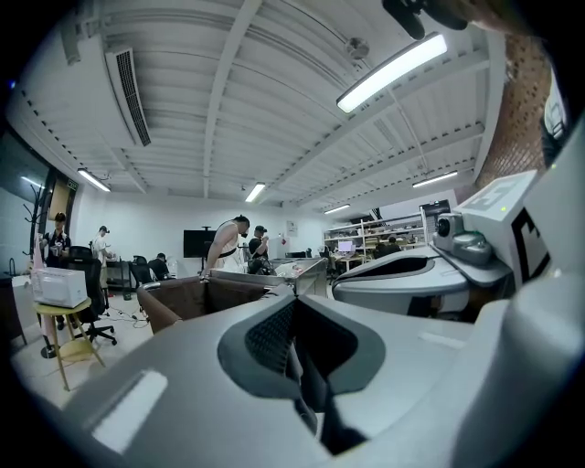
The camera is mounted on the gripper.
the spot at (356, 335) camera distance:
0.05 m
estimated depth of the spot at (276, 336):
0.08 m
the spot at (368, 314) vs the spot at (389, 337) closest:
The spot at (389, 337)
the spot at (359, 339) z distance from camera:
0.05 m
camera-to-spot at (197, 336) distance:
0.05 m
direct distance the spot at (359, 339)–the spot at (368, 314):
0.02 m
